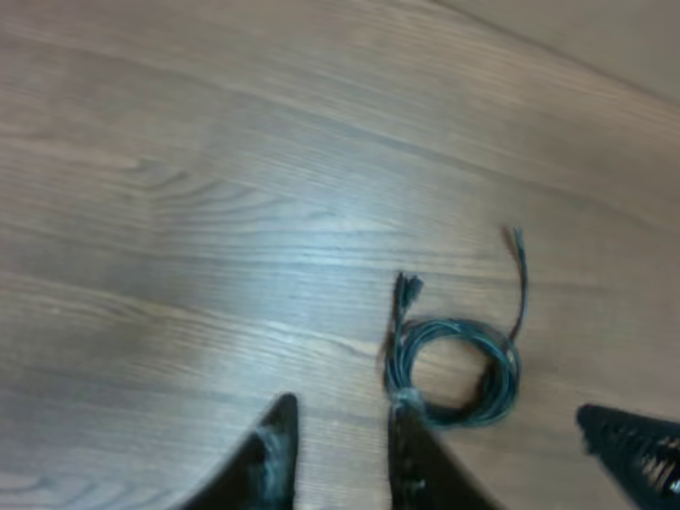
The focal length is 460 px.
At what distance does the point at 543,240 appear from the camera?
0.53 meters

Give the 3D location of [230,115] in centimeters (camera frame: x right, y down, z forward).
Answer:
(-10.4, -13.3, 43.9)

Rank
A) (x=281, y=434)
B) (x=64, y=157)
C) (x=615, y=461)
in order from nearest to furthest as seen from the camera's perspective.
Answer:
(x=281, y=434) < (x=615, y=461) < (x=64, y=157)

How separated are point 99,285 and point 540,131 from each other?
1.612ft

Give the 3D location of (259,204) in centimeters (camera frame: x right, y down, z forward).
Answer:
(-7.6, -4.8, 44.4)

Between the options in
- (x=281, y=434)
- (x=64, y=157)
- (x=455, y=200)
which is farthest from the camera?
(x=455, y=200)

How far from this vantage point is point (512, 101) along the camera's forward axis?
20.50 inches

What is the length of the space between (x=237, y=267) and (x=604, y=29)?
1.552ft

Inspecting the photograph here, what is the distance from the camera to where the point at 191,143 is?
1.409 feet

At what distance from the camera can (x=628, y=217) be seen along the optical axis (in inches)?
21.99

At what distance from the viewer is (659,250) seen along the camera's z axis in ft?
1.87

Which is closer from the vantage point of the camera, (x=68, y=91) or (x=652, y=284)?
(x=68, y=91)

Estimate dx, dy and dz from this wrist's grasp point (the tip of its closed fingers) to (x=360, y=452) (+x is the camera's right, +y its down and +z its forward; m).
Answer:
(0.020, 0.165, 0.366)

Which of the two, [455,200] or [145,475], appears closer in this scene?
[145,475]

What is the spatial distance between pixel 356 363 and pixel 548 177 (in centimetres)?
30.9

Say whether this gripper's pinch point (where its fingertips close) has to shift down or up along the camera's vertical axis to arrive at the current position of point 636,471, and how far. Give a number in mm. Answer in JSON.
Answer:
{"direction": "down", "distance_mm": 99}

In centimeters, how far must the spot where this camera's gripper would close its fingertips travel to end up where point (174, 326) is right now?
35.9

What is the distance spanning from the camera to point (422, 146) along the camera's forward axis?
1.608 ft

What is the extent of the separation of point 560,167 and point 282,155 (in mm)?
326

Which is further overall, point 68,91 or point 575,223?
point 575,223

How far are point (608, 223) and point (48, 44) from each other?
2.020ft

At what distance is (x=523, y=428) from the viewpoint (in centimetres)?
50.9

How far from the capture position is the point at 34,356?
39.1 cm

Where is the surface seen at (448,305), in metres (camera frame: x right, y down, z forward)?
(0.116, 0.054, 0.491)

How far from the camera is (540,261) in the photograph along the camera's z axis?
0.52 meters

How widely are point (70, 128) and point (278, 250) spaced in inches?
8.28

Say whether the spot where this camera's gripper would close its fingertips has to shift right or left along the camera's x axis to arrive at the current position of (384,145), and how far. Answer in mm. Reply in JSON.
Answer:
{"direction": "right", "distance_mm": 46}
